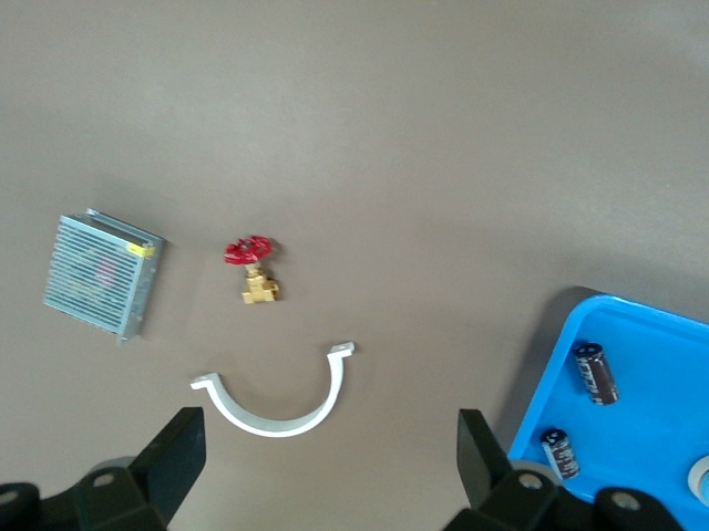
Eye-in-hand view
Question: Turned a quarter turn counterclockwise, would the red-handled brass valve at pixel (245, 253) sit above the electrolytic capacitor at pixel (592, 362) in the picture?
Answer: no

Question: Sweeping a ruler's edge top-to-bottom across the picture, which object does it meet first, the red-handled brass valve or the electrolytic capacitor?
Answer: the red-handled brass valve

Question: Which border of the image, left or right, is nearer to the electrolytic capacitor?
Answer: right

